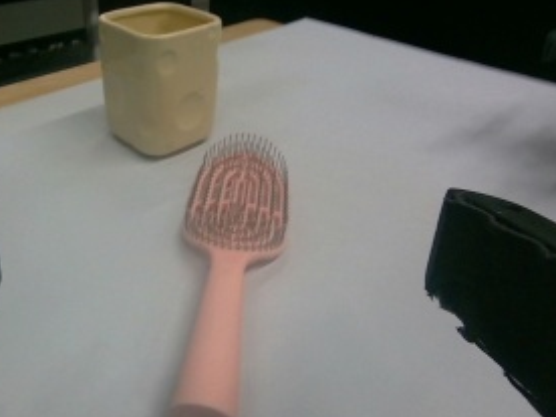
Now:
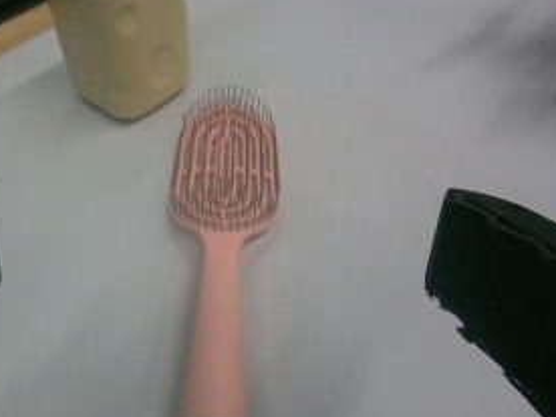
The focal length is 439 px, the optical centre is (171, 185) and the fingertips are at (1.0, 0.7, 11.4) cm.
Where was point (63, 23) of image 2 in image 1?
[110, 62]
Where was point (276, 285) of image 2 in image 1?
[277, 307]
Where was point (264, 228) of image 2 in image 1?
[270, 255]
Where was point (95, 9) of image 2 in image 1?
[141, 49]
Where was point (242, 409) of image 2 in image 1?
[234, 398]
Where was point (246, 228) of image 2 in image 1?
[253, 251]
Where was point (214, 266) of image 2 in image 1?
[219, 277]
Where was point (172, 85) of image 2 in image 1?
[196, 132]
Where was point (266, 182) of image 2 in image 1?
[275, 219]
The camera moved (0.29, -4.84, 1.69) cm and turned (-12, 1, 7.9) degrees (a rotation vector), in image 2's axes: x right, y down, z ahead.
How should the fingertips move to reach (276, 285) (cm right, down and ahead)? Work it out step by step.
Match in image 1: (277, 307)
Lens distortion: small
With the camera's turn undone = (277, 307) rotated by (12, -1, -7.9) degrees = (275, 198)
Disparity in y = 198 - 285 = -87 px
Pixels from centre = 198 - 185 = 13 px
Depth = (focal length * move down - pixels from centre * move ahead) / disparity = (439 * (-4.84) - 13 * 1.69) / (-87) = (-2124.76 - 21.97) / (-87) = -2146.73 / (-87) = 24.7 cm
Right of the camera = (x - centre x) * depth / focal length = (276 - 171) * 24.7 / 439 = 5.9 cm
Down from the camera = (y - centre y) * depth / focal length = (285 - 185) * 24.7 / 439 = 5.6 cm
From the fingertips = (right, down, depth) - fingertips = (5.9, 5.6, 24.7) - (1.0, 0.7, 11.4) = (4.9, 4.9, 13.3) cm
Would closing now pinch that exact spot? no
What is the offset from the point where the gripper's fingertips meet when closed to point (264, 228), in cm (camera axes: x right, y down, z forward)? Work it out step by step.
Match in image 1: (270, 255)
Lens distortion: small
With the camera's turn undone = (270, 255) rotated by (12, -1, -7.9) degrees = (263, 149)
Disparity in y = 149 - 228 = -79 px
Pixels from centre = 149 - 185 = -36 px
Depth = (focal length * move down - pixels from centre * move ahead) / disparity = (439 * (-4.84) - (-36) * 1.69) / (-79) = (-2124.76 - (-60.84)) / (-79) = -2063.92 / (-79) = 26.1 cm
Right of the camera = (x - centre x) * depth / focal length = (264 - 171) * 26.1 / 439 = 5.5 cm
Down from the camera = (y - centre y) * depth / focal length = (228 - 185) * 26.1 / 439 = 2.6 cm
From the fingertips = (right, down, depth) - fingertips = (5.5, 2.6, 26.1) - (1.0, 0.7, 11.4) = (4.5, 1.9, 14.7) cm
Would closing now pinch that exact spot? no
